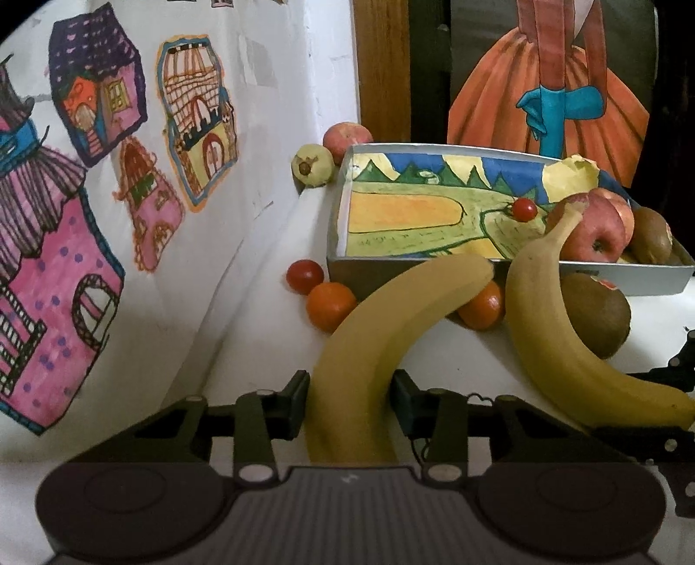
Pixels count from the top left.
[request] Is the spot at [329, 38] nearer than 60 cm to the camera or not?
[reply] yes
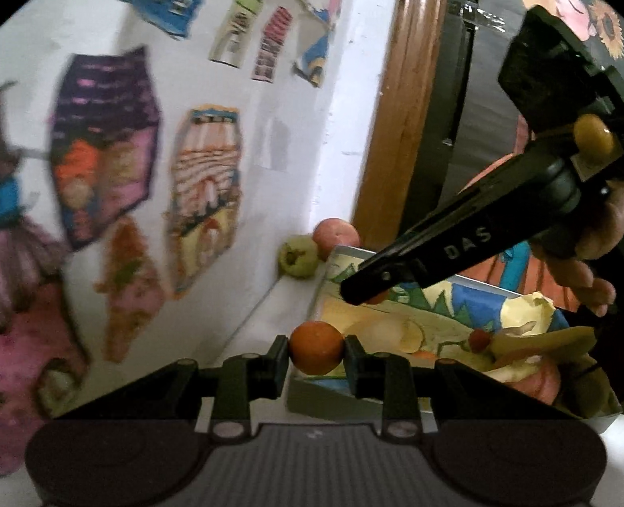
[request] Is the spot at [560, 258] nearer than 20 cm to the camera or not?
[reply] yes
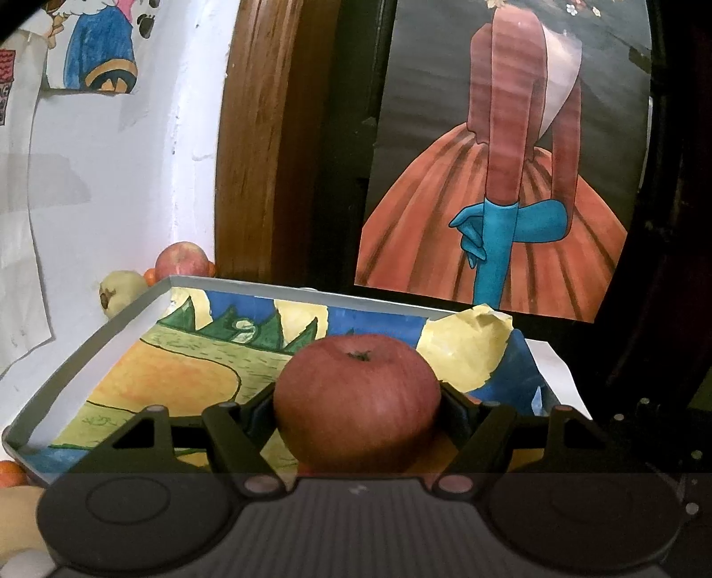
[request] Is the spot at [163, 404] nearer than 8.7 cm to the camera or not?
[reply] no
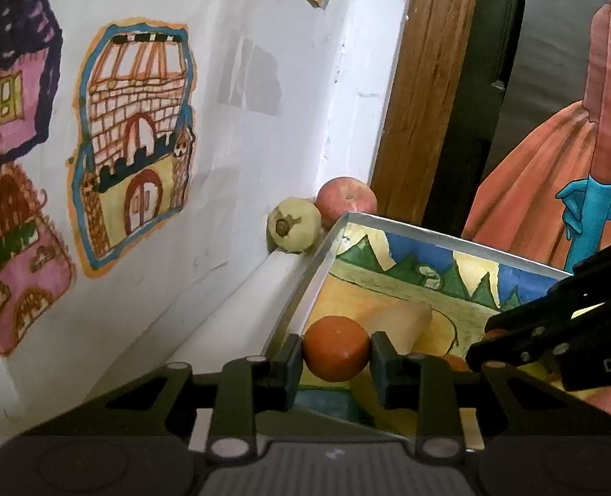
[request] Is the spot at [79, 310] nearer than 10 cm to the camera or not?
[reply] no
